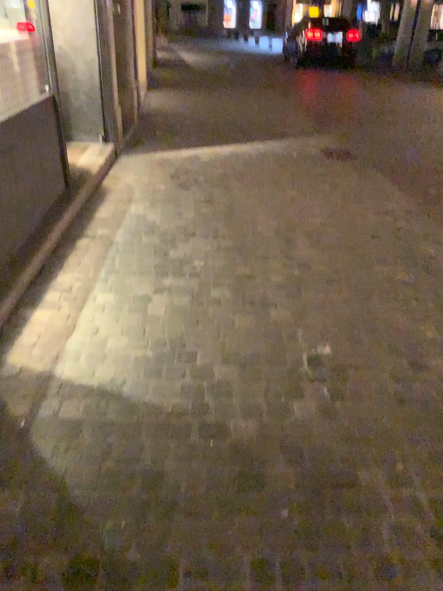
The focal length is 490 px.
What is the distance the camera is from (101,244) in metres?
3.14

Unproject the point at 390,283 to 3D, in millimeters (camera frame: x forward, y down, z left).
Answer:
(2895, -30, -1001)

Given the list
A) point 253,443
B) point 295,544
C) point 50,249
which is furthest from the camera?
point 50,249

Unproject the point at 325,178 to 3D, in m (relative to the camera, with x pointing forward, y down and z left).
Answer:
(4.81, -1.09, -1.03)

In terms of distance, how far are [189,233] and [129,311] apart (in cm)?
112

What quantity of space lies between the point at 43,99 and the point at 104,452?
2.63m

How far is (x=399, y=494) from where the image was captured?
157 centimetres

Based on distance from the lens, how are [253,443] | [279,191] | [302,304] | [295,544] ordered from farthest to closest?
[279,191] → [302,304] → [253,443] → [295,544]

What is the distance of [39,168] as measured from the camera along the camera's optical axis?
316cm

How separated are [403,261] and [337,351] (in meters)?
1.25

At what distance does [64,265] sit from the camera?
9.32ft

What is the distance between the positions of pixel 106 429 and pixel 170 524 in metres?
0.45

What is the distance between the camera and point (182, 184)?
436 centimetres

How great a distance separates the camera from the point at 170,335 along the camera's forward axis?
2291 millimetres

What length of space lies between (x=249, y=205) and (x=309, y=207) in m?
0.50

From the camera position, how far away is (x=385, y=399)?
6.50ft

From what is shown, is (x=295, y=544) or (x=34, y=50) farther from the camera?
(x=34, y=50)

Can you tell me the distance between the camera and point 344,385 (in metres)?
2.05

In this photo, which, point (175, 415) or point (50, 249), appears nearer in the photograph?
point (175, 415)

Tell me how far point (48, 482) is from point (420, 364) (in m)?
1.60

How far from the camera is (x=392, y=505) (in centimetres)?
153

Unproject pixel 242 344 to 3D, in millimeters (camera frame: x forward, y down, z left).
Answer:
(2262, 253, -100)

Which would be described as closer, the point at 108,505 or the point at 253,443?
the point at 108,505
